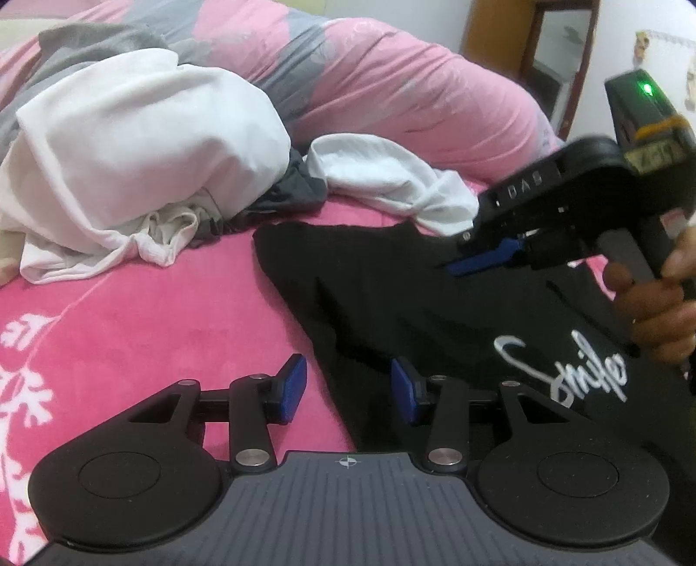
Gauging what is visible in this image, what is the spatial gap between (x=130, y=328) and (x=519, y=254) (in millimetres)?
263

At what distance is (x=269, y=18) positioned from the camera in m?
0.390

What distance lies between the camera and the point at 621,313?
13.8cm

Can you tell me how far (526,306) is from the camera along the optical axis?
0.989 ft

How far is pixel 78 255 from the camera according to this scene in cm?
20.4

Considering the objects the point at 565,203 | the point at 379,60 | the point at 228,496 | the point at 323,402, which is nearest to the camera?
the point at 228,496

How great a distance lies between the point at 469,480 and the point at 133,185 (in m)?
0.279

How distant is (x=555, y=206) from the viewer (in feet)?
0.448

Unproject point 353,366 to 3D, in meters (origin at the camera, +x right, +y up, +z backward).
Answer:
(0.002, -0.047, -0.191)

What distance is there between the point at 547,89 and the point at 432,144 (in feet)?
8.639

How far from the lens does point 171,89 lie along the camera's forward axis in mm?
212

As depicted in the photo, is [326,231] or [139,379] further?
[326,231]

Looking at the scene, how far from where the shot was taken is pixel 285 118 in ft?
1.561

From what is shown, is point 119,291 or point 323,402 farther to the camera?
point 119,291

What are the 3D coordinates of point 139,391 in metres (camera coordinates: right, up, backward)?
(-0.112, -0.056, -0.142)

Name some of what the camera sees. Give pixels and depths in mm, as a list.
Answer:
- black T-shirt (413,305): 258 mm
- chest (566,371): 231 mm
- big white garment (144,149): 202 mm
- pink floral bedsheet (152,313): 193 mm

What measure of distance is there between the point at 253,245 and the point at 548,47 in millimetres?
3122

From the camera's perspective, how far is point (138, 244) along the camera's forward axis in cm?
22.5
